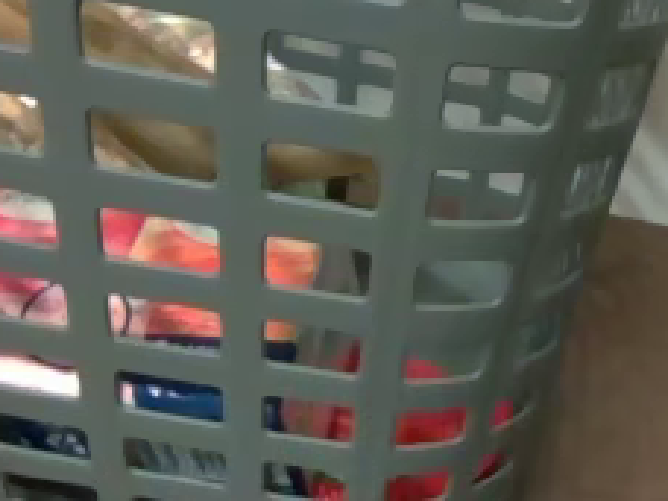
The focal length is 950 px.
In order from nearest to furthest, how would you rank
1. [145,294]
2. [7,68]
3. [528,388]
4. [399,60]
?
1. [399,60]
2. [7,68]
3. [145,294]
4. [528,388]

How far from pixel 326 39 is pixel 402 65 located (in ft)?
0.05

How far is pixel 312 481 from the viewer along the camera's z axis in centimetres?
27.2

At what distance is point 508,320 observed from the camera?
226mm

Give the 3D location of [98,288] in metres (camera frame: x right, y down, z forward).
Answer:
(-0.053, 0.009, 0.238)

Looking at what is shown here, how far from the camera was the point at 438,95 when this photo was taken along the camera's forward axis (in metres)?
0.19

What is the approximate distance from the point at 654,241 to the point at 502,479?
340 millimetres

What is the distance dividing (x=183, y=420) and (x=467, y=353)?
0.08 metres

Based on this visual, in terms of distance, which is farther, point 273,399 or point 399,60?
point 273,399

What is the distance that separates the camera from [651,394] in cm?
42.6

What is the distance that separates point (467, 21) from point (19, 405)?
0.524 ft

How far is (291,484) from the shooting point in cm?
27.0

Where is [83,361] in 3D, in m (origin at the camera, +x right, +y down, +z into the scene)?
(-0.060, 0.028, 0.252)

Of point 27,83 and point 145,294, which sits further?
point 145,294

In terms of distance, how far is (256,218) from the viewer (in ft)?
0.70

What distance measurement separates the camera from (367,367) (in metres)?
0.23

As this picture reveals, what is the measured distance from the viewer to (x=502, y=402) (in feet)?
0.81

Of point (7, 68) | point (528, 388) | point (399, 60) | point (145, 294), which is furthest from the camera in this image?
point (528, 388)

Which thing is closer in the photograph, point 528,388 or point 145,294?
point 145,294

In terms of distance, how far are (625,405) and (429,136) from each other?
0.27 m

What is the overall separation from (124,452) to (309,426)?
5.1 centimetres

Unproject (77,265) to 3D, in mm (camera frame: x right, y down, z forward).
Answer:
(-56, 4, 235)

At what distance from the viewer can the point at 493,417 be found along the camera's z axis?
253mm
